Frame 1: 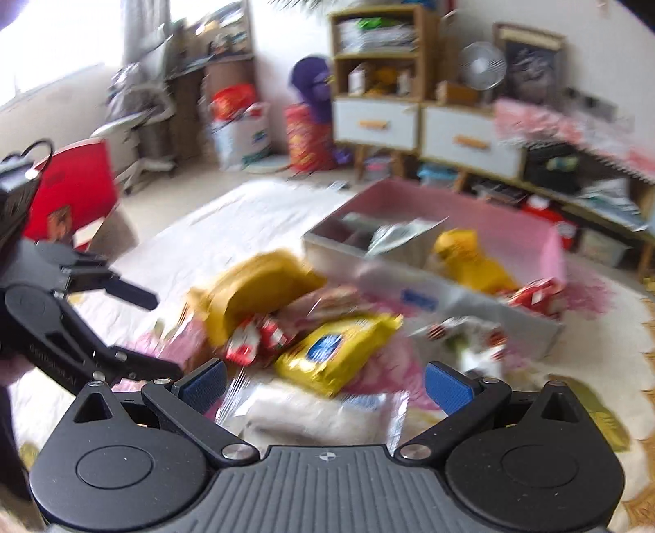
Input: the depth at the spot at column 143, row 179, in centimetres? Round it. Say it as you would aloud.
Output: One hundred seventy-eight centimetres
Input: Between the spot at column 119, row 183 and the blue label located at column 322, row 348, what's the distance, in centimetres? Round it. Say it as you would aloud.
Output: Two hundred twenty-four centimetres
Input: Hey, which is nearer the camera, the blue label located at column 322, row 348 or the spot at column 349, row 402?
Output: The spot at column 349, row 402
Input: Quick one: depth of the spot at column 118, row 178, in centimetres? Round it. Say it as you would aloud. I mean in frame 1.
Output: One hundred sixty-eight centimetres
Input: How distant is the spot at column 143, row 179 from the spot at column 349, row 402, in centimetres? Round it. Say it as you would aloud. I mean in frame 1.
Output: Two hundred twenty-five centimetres
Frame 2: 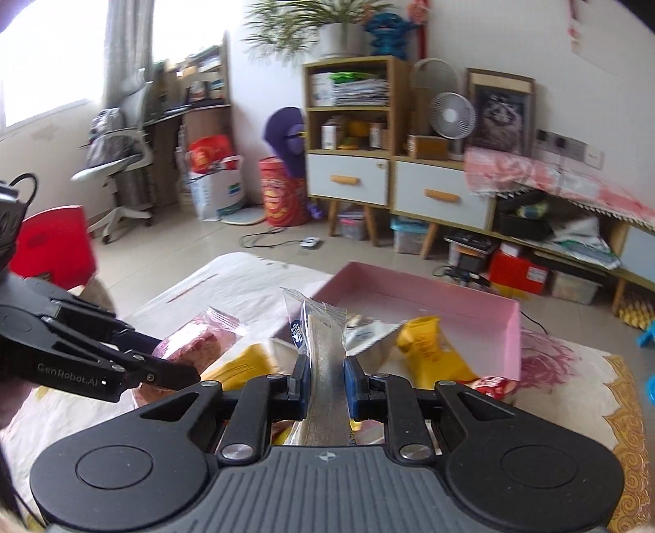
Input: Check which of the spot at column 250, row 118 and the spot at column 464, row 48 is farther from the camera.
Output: The spot at column 250, row 118
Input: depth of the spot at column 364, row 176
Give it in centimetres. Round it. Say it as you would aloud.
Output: One hundred fourteen centimetres
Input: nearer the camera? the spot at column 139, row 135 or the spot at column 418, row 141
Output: The spot at column 418, row 141
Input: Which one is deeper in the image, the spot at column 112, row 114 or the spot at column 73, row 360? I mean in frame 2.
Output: The spot at column 112, row 114
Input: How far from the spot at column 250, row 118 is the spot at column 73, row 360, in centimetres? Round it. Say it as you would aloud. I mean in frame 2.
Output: One hundred eighty-nine centimetres
